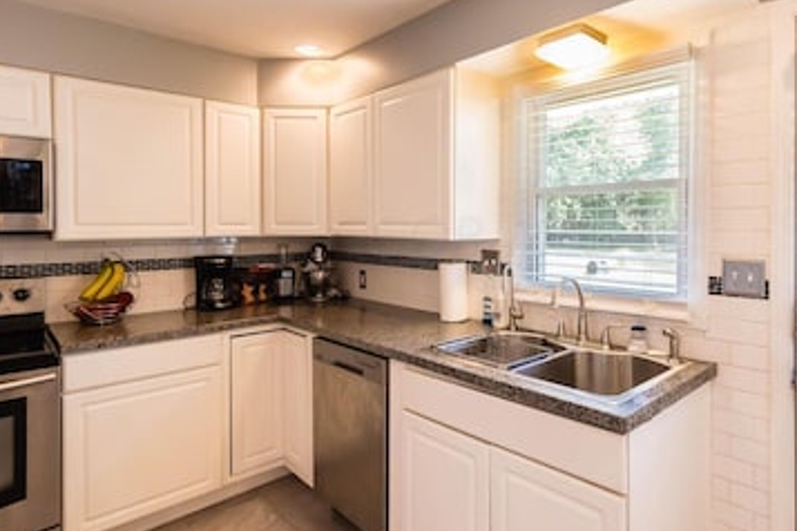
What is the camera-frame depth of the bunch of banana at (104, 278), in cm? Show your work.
Opposite edges: (119, 260), (88, 302)
Real size across the line of sight ~ 26.3 cm
Size in pixels = sqrt((119 - 88)**2 + (302 - 260)**2) = 52 px
Focal length ~ 510 px
Distance from the camera = focal length * real size / size in pixels = 510 * 26.3 / 52 = 257.9 cm
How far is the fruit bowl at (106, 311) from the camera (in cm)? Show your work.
Opposite edges: (72, 313), (134, 300)
Real size across the line of sight ~ 31.2 cm
Size in pixels = sqrt((134 - 72)**2 + (313 - 300)**2) = 63 px
Distance from the camera = focal length * real size / size in pixels = 510 * 31.2 / 63 = 252.6 cm
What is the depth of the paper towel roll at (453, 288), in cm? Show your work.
Opposite edges: (453, 261), (454, 322)
Real size across the line of sight ~ 30.6 cm
Size in pixels = sqrt((454 - 453)**2 + (322 - 261)**2) = 61 px
Distance from the camera = focal length * real size / size in pixels = 510 * 30.6 / 61 = 255.8 cm
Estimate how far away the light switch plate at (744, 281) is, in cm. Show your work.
Opposite edges: (720, 280), (767, 281)
Real size across the line of sight ~ 15.7 cm
Size in pixels = sqrt((767 - 720)**2 + (281 - 280)**2) = 47 px
Distance from the camera = focal length * real size / size in pixels = 510 * 15.7 / 47 = 170.4 cm
